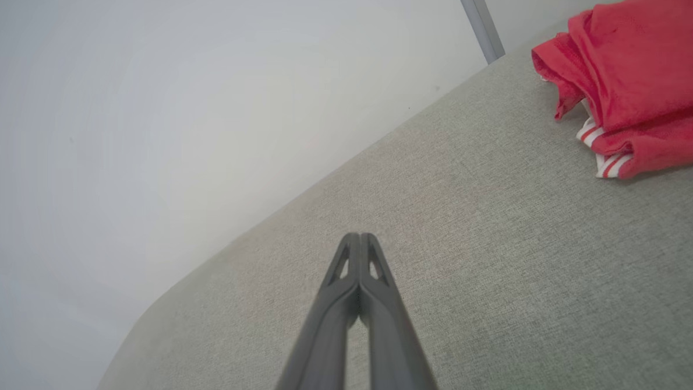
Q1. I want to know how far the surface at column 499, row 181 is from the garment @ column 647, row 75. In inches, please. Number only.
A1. 4.2

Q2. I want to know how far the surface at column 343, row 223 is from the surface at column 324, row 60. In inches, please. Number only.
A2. 14.0

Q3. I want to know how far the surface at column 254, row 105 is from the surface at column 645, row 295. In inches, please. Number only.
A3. 22.5

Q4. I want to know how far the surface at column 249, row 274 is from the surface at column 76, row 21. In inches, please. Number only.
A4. 18.3

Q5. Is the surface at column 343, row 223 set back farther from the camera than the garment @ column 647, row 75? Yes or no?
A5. yes

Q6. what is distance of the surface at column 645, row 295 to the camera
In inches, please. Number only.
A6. 4.9

